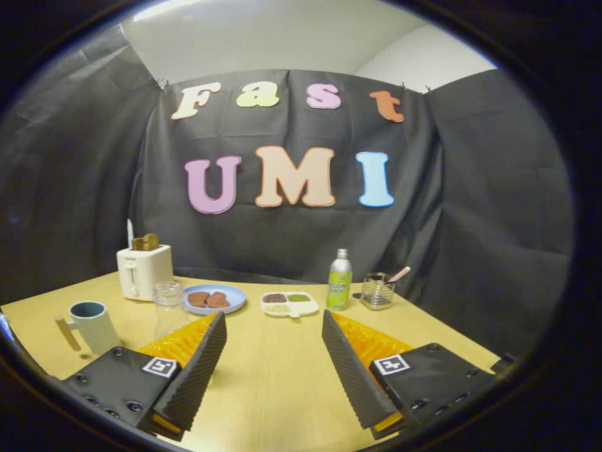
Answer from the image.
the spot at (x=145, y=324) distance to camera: 0.320 m
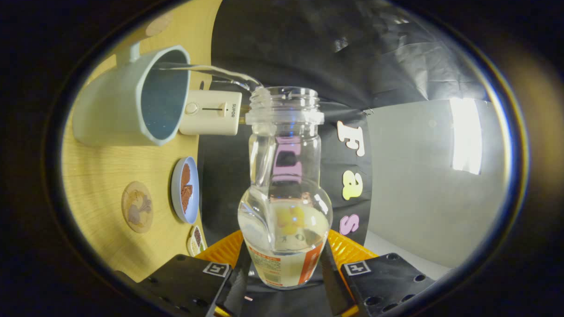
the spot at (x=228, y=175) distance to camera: 0.818 m
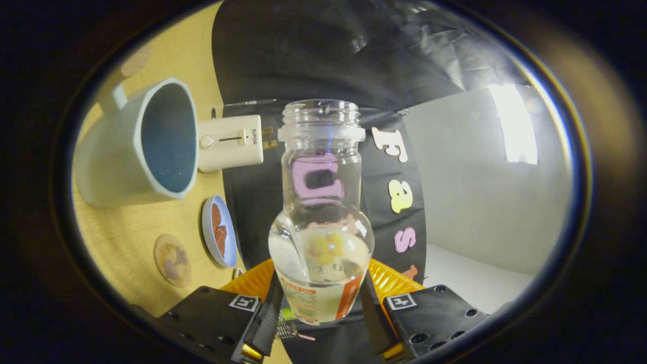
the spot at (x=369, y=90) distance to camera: 0.925 m
